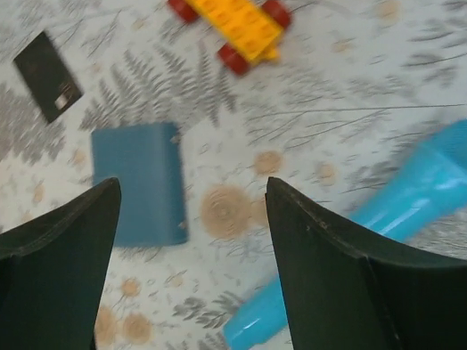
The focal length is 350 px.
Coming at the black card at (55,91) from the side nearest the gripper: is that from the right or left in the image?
Right.

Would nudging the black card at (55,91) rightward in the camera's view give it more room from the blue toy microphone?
No.

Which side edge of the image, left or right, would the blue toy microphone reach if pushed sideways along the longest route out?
Left.

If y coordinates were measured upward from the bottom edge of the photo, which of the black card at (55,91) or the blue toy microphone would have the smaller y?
The blue toy microphone.

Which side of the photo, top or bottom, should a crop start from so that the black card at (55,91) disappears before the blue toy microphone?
Top.

